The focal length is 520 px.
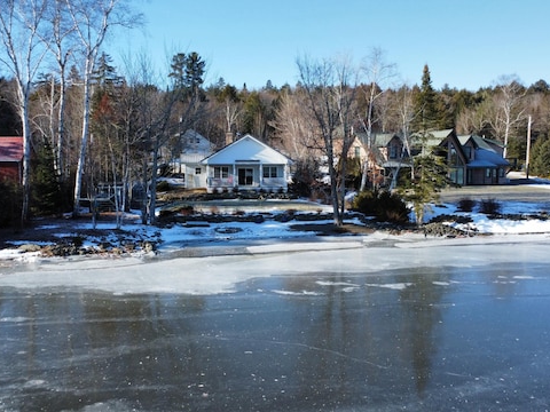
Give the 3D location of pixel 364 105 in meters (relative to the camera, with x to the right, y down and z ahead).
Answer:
(7.65, -8.54, 44.79)

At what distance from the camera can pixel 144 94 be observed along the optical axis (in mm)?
21237

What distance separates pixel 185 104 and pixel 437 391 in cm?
2564

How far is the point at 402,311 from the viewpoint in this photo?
912 cm

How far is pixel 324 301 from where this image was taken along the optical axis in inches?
388

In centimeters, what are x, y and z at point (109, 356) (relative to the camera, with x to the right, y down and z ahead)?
(-217, 197, 680)

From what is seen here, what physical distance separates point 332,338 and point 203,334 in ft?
6.26

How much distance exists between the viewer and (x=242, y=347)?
720 cm

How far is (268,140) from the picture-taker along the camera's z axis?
236ft

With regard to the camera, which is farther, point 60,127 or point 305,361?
point 60,127

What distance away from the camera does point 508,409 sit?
529cm

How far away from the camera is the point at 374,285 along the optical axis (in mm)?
11281

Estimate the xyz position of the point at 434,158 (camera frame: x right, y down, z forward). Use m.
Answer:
(7.16, -2.13, 23.65)

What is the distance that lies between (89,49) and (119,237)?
10273mm

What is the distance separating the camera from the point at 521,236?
21.1 metres

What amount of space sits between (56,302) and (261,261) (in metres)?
6.16

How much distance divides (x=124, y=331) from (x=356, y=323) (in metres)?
3.63

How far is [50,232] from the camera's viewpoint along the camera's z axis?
18375 millimetres

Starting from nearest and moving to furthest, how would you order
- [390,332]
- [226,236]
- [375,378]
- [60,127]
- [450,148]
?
[375,378]
[390,332]
[226,236]
[60,127]
[450,148]

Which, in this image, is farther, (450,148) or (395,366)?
(450,148)

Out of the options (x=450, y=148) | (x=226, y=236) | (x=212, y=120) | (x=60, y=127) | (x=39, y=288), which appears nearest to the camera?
(x=39, y=288)

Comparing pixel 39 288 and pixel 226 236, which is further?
pixel 226 236

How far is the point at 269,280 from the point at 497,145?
216 ft
